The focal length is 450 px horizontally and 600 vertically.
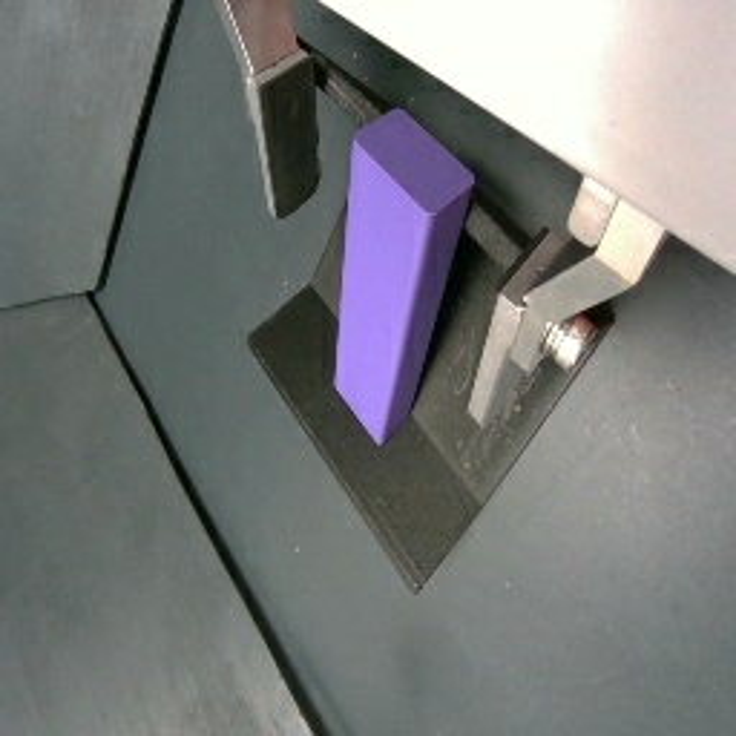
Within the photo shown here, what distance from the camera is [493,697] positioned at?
0.668ft

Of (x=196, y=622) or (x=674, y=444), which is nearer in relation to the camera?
(x=674, y=444)

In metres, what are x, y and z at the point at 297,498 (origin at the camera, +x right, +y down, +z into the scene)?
(-0.036, 0.057, 0.261)

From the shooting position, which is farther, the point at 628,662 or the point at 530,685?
the point at 530,685

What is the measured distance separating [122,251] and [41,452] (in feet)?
0.407

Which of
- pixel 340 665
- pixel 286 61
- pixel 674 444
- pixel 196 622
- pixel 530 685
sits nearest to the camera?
pixel 286 61

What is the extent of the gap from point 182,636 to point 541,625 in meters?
0.207

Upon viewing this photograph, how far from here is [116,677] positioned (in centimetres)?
26.5

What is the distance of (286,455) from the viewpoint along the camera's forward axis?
10.39 inches

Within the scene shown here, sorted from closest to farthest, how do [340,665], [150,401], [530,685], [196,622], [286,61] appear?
[286,61], [530,685], [340,665], [196,622], [150,401]

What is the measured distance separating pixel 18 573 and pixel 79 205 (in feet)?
0.640

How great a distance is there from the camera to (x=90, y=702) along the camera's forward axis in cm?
26.1

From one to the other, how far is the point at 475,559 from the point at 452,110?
0.494 feet

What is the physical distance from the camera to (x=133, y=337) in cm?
34.3

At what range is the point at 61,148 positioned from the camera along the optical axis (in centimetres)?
31.2

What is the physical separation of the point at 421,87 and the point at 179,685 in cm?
27.8

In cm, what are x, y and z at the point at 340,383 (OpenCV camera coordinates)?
(-0.9, 0.5, 20.3)

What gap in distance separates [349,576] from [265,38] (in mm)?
195

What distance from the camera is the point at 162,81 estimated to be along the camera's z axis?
0.993 ft

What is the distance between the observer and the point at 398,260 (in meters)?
0.135

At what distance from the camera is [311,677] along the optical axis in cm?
26.5

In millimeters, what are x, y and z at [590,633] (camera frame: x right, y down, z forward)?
(93, 80, 179)

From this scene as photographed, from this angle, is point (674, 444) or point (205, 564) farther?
point (205, 564)
